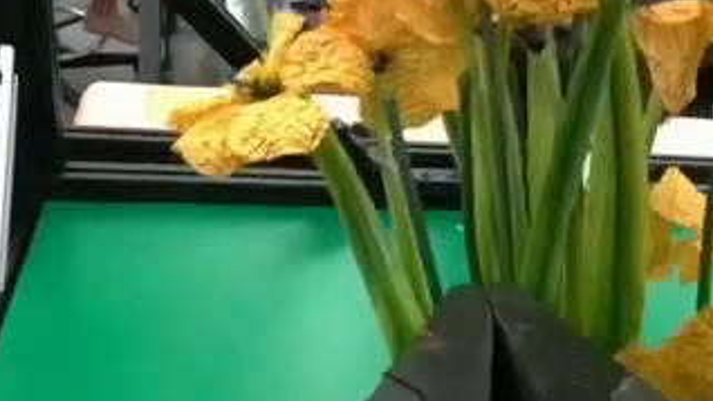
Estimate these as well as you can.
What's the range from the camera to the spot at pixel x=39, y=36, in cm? About 43 centimetres
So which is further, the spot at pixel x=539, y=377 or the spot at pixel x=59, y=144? The spot at pixel x=59, y=144
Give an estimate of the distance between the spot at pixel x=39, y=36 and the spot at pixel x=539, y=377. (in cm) About 43 centimetres
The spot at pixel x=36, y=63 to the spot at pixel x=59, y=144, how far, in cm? About 6 centimetres
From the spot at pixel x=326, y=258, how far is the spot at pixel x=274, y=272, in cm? About 4 centimetres
